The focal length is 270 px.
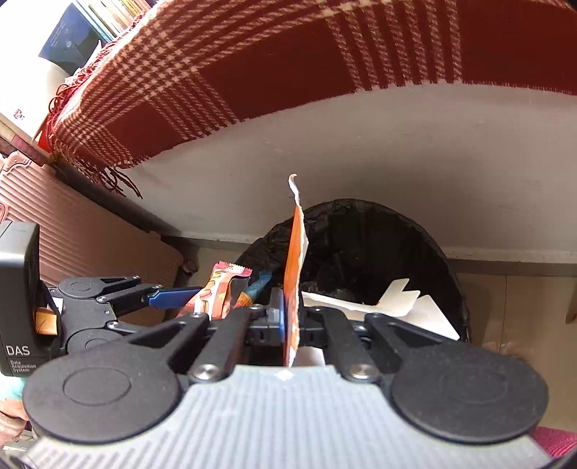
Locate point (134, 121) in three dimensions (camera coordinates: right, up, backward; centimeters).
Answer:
(-18.6, 13.3, -27.5)

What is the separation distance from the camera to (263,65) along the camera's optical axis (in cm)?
18.3

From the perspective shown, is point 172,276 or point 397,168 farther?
point 172,276

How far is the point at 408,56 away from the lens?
0.142m

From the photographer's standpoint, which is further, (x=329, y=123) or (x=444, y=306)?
(x=329, y=123)

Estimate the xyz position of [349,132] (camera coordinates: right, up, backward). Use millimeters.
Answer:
(74, 111, -289)

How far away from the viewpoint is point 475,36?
0.334 ft

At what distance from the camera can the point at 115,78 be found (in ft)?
0.690

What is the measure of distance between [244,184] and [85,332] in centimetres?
37.5

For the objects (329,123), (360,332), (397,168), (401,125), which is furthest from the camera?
(397,168)

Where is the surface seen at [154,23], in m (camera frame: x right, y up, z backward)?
(-0.109, 0.171, -0.154)

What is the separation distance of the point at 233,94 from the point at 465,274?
57.5 centimetres

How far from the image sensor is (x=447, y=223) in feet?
1.289

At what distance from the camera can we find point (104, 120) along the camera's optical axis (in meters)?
0.277

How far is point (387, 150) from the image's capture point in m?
0.295

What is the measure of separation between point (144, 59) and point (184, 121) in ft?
0.291

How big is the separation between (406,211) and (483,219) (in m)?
0.137

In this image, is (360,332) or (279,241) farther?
(279,241)

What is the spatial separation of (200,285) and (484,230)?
2.865 ft

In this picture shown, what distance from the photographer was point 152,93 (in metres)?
0.229

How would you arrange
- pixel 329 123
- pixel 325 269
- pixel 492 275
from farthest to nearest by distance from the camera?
pixel 492 275 → pixel 325 269 → pixel 329 123

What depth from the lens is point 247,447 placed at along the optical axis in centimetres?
3.4

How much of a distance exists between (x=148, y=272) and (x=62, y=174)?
0.426 meters
